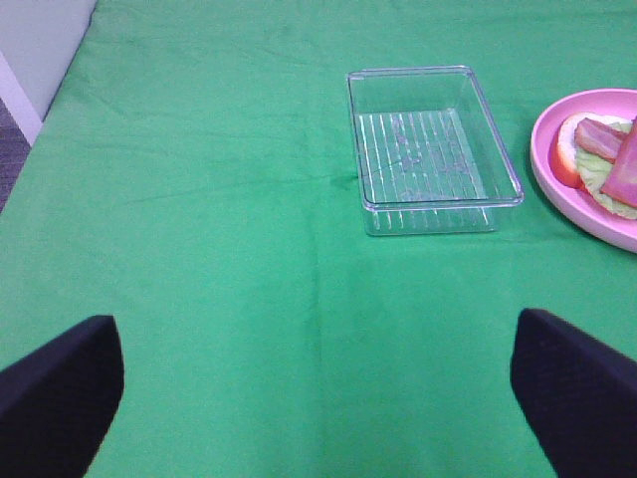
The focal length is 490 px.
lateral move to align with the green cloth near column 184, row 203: left 12 centimeters
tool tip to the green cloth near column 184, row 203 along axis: 35 centimeters
